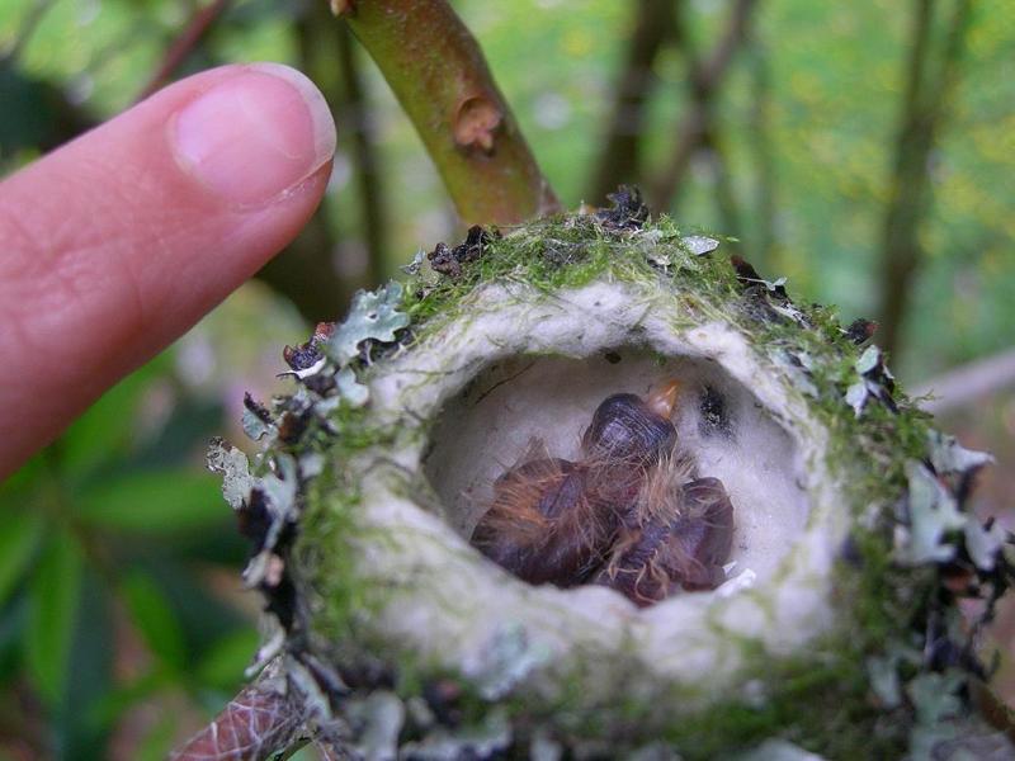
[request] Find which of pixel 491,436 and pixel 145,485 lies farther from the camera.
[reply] For pixel 491,436 versus pixel 145,485, the deeper object is pixel 145,485.
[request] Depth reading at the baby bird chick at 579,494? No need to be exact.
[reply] By my estimate, the baby bird chick at 579,494 is 0.11 meters from the camera.
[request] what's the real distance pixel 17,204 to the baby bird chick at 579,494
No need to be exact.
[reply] The segment joining pixel 17,204 and the baby bird chick at 579,494 has a length of 0.04 meters.
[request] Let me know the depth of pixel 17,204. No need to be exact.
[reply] Pixel 17,204 is at a depth of 0.10 meters.
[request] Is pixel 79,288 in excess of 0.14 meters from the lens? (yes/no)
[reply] no
